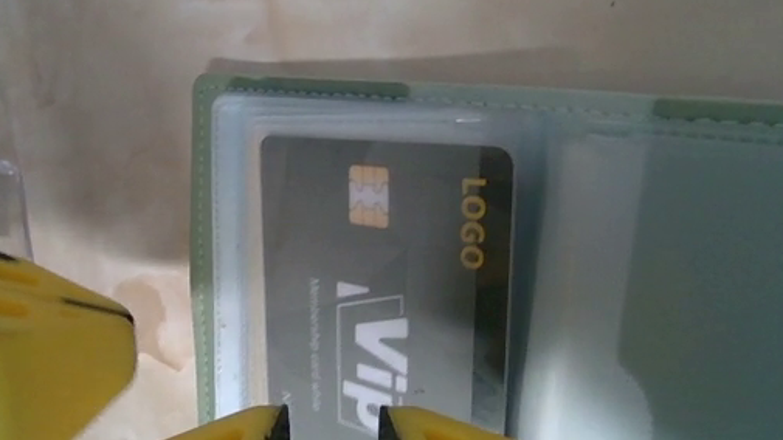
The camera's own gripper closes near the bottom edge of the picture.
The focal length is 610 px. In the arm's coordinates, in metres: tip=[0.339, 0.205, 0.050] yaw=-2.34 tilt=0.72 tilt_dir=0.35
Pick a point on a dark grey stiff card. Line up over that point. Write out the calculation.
Dark grey stiff card: pixel (410, 276)
Spot straight below the gripper: (421, 376)
Gap right in the picture ≈ -0.003 m
Gap up in the picture ≈ 0.019 m
Picture right, in the arm's axes = (cos(yaw), sin(yaw)) = (cos(-2.34), sin(-2.34)) = (-0.696, -0.718)
Picture up, in the arm's axes = (-sin(yaw), cos(yaw)) = (0.718, -0.696)
Move = gap right · picture right + gap up · picture up = -0.003 · (-0.696, -0.718) + 0.019 · (0.718, -0.696) = (0.016, -0.011) m
New position = tip + move = (0.339, 0.205) + (0.016, -0.011) = (0.355, 0.194) m
Length of the move = √(0.016² + (-0.011)²) = 0.019 m
Lined up before the move (within 0.02 m)? 0.019 < 0.02, so yes
